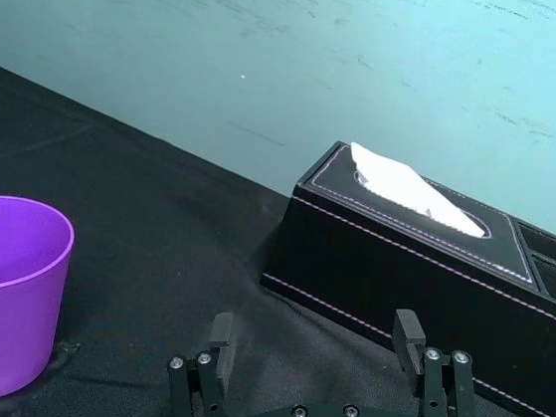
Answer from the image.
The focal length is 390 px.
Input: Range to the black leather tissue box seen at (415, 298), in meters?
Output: About 0.269 m
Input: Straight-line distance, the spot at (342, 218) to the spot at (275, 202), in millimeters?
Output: About 172 mm
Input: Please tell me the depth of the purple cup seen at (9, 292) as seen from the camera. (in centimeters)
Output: About 15.2 cm
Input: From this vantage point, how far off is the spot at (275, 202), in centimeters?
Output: About 43.0 cm
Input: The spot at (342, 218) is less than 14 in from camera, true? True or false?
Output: True
